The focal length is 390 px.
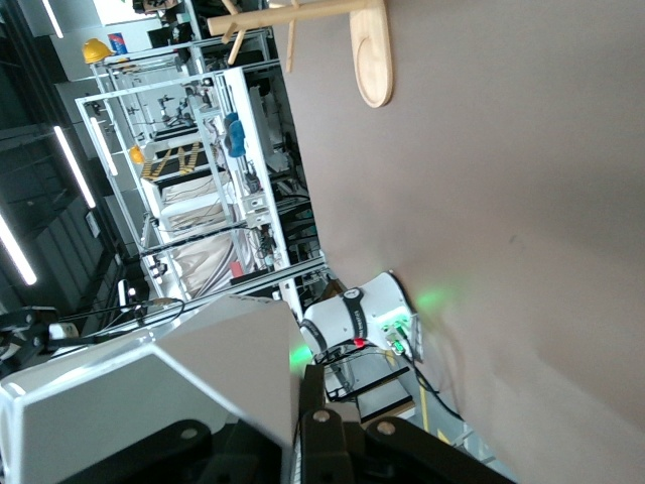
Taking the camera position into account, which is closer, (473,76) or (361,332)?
(473,76)

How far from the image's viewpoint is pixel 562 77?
410 millimetres

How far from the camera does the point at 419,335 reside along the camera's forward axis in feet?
3.331

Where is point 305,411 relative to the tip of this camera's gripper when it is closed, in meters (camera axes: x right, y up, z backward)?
(0.005, 0.007, 0.041)

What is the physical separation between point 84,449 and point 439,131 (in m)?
0.637

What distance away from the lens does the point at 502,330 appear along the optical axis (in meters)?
0.658

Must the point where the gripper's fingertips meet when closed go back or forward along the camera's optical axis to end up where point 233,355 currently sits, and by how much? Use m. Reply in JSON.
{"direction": "back", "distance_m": 0.024}

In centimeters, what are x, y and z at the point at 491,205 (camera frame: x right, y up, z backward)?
(25.1, 5.8, -58.6)

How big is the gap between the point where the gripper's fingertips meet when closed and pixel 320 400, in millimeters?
34

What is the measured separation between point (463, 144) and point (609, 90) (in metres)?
0.241

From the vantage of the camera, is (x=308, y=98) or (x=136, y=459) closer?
(x=136, y=459)

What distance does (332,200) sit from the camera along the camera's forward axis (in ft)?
4.559

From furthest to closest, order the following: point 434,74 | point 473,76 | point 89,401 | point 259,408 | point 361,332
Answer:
1. point 361,332
2. point 434,74
3. point 473,76
4. point 89,401
5. point 259,408

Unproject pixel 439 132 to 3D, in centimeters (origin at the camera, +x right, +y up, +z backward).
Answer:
(19.2, 18.5, -65.0)

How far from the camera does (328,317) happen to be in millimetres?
1011

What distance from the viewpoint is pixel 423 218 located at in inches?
31.34

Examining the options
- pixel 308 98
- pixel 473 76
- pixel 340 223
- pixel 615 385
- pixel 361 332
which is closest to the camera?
pixel 615 385

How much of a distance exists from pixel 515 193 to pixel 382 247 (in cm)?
55.5

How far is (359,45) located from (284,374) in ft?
2.574

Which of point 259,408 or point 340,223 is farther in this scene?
point 340,223

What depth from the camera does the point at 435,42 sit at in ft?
1.922

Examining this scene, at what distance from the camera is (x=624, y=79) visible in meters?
0.355

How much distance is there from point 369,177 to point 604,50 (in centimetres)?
65.7

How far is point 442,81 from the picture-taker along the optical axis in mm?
599

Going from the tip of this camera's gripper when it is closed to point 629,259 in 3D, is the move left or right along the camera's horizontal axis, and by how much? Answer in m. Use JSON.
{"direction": "right", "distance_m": 0.329}

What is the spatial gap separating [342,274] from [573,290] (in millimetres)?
1119

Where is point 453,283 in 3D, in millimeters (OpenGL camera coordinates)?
(252, -79, -768)
